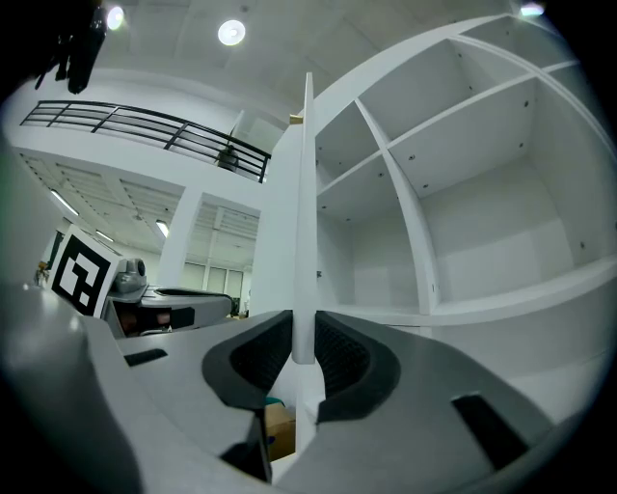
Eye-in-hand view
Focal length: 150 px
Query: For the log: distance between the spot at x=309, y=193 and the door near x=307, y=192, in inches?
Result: 0.1 in
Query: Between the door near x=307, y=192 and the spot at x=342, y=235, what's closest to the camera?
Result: the door near x=307, y=192
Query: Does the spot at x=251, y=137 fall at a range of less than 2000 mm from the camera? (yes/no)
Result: no
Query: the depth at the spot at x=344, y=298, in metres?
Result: 0.461 m
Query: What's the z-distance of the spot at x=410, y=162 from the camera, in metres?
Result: 0.266 m
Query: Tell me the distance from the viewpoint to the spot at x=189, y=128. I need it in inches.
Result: 66.0 in
